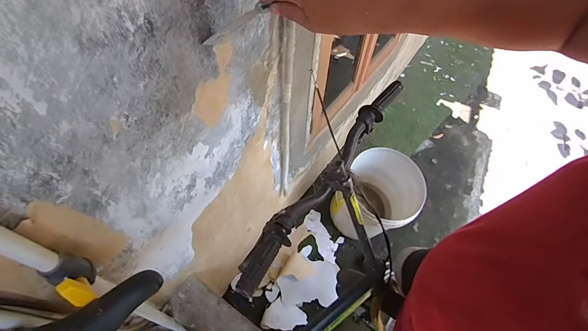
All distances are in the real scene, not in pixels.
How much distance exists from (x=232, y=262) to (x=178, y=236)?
478mm

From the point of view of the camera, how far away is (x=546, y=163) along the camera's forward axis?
1.91 meters

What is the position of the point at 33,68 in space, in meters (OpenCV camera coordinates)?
(-0.255, -0.094, 0.310)

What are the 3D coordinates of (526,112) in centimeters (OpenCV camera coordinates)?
(152.8, -35.1, 208.2)

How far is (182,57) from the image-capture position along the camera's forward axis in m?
0.46

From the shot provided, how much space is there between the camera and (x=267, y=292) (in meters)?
1.32

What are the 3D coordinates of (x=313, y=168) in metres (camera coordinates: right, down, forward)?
(0.088, 0.012, 1.414)

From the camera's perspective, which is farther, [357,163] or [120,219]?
[357,163]

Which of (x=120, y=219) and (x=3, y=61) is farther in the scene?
(x=120, y=219)

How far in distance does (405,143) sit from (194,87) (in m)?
1.68

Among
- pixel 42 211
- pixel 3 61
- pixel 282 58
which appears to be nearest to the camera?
pixel 3 61

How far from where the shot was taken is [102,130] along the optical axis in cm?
41.2

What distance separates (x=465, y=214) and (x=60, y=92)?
1819mm

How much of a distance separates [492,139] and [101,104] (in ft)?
7.13

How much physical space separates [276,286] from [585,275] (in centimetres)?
123.3

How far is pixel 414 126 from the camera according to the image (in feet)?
6.53

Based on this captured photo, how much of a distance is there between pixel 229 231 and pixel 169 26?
2.380 ft

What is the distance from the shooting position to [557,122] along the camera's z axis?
2.06 m

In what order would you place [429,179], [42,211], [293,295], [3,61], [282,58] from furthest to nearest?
[429,179], [293,295], [282,58], [42,211], [3,61]

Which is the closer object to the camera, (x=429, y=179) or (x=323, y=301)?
(x=323, y=301)

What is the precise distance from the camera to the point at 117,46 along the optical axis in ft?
1.20

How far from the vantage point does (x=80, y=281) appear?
43.3cm

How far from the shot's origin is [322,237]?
1.49m
